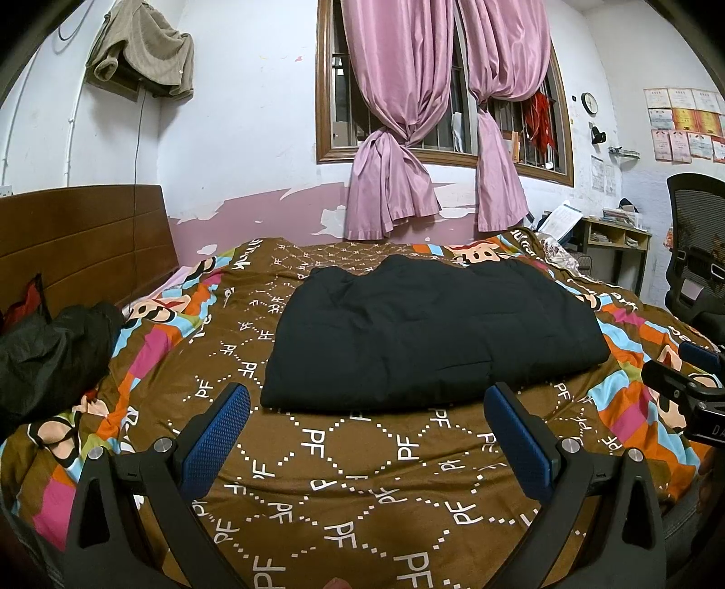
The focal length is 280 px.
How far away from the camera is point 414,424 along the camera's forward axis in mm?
317

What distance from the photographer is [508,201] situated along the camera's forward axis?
137.2cm

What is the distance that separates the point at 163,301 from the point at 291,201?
82.1 centimetres

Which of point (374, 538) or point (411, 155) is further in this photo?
point (411, 155)

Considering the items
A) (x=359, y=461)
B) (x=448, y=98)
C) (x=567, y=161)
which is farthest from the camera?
(x=567, y=161)

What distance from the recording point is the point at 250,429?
282 mm

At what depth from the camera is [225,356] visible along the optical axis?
1.262 ft

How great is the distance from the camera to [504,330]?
1.034 ft

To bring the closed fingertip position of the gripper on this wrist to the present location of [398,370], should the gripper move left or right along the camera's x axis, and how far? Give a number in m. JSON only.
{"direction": "right", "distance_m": 0.037}

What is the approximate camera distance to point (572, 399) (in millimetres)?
331

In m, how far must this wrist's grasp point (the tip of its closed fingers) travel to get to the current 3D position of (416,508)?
0.162

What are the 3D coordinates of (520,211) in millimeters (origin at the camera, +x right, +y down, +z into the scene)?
(939, -564, 1414)

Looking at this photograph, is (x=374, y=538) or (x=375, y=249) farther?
(x=375, y=249)

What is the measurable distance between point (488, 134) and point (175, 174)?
1755mm

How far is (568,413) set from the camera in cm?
30.9

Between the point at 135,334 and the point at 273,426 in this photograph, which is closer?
the point at 273,426

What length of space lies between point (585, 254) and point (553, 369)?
143.3 cm

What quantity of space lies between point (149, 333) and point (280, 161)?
1.068 m

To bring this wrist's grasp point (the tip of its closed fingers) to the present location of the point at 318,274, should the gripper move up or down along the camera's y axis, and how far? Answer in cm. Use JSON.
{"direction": "up", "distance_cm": 8.6}

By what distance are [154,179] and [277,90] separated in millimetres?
804

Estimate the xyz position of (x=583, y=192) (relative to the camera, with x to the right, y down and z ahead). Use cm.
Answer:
(166.1, -85.7, 149.2)

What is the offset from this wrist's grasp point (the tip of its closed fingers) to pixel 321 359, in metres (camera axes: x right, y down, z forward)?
(-0.047, 0.025, 0.168)

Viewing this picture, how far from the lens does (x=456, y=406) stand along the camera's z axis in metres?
0.345

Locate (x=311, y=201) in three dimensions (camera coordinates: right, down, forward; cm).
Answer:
(-26.8, -52.3, 132.3)

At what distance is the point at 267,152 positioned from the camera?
1.189 m

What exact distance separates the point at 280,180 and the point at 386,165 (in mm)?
531

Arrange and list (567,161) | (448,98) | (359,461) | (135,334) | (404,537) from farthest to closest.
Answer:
(567,161) → (448,98) → (135,334) → (359,461) → (404,537)
